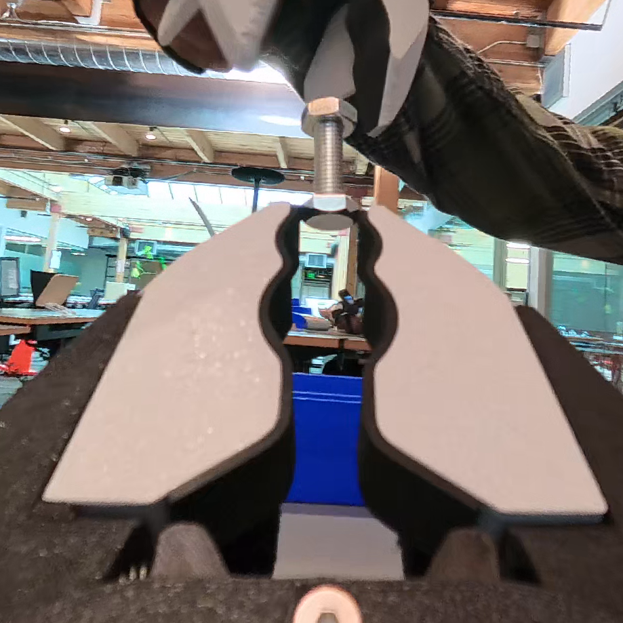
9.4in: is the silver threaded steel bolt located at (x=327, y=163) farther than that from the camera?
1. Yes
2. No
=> 2
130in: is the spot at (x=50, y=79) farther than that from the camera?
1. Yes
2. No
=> 1
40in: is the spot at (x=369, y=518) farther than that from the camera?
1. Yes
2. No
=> 2
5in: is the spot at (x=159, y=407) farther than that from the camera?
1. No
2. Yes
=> 1
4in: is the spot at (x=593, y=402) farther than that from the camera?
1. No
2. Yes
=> 1
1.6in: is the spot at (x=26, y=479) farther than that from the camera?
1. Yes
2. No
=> 1
